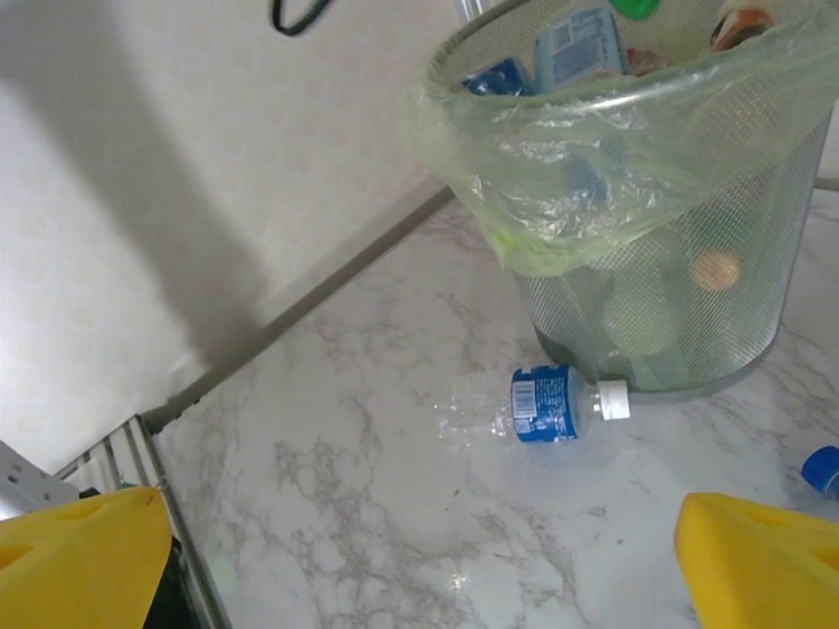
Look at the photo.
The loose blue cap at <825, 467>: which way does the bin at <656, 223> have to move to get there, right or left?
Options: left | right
right
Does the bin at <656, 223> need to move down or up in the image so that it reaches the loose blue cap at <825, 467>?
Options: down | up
down
